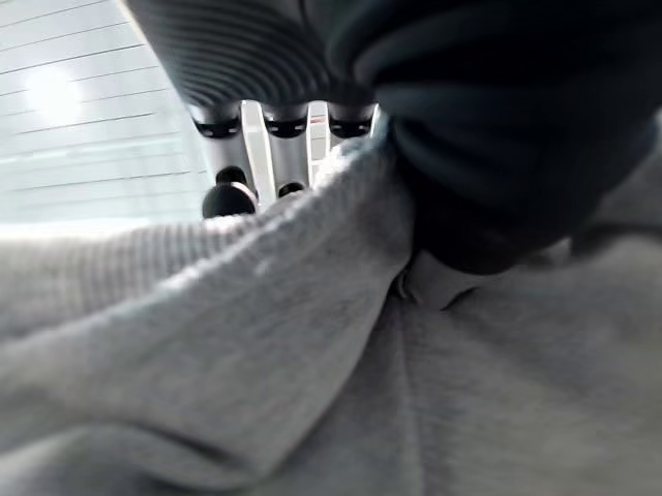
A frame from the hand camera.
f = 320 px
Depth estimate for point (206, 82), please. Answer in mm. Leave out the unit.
70
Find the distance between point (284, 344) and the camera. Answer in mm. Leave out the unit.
75
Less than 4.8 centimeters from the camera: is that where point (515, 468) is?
No.
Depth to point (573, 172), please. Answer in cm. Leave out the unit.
6
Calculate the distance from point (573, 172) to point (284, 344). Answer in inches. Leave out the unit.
3
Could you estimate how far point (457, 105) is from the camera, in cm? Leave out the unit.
6
